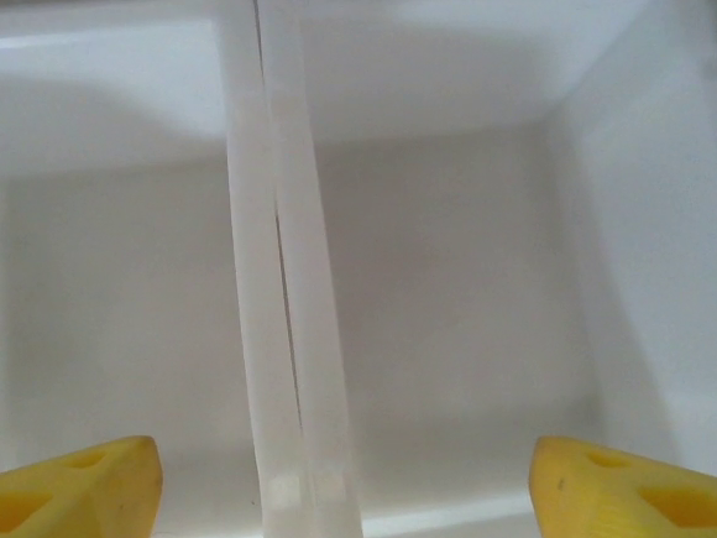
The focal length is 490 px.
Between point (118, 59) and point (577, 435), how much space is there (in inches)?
7.93

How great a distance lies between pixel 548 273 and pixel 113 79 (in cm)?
17.0

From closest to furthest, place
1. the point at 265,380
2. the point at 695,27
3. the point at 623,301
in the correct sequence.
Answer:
the point at 265,380 < the point at 695,27 < the point at 623,301

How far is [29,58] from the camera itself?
0.415ft

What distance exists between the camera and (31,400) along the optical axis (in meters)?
0.17

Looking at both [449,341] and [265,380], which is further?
[449,341]

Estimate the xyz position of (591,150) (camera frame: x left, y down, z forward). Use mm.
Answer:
(-85, -44, 181)

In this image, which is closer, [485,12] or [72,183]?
[485,12]

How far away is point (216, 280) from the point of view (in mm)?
189

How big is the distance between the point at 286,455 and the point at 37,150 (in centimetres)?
14.8

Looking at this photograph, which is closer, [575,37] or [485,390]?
[575,37]

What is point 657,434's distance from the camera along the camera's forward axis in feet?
0.54

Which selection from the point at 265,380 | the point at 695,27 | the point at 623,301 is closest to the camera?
the point at 265,380

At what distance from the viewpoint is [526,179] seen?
206 millimetres

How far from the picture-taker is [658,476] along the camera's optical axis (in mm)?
74

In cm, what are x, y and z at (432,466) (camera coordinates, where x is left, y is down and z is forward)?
(-2.7, 7.4, 18.1)

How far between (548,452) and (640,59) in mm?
122

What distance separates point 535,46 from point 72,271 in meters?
0.18

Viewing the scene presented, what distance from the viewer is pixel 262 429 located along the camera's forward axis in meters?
0.10

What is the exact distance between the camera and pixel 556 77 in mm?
175

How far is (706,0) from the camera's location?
13.4 cm

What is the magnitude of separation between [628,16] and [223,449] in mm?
193

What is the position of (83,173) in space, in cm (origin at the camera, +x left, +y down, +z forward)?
(11.2, -3.9, 19.4)
